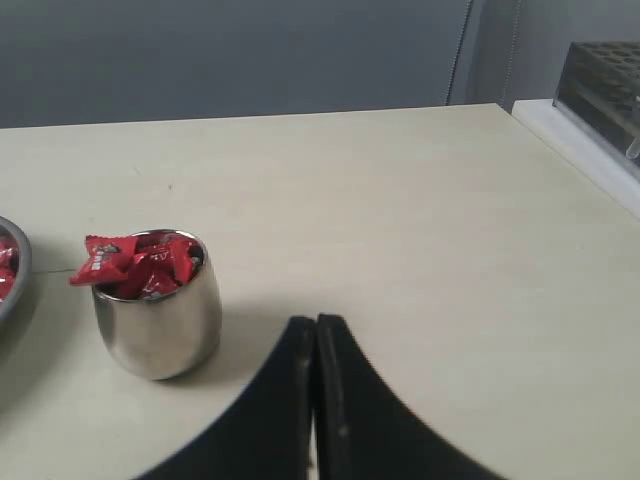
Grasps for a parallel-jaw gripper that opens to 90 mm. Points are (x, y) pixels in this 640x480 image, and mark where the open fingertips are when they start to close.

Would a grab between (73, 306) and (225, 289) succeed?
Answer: Yes

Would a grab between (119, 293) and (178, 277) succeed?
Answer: No

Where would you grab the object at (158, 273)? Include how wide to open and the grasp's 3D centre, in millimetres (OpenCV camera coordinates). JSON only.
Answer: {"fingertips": [[68, 306], [222, 266]], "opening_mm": 90, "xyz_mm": [-103, 40, 301]}

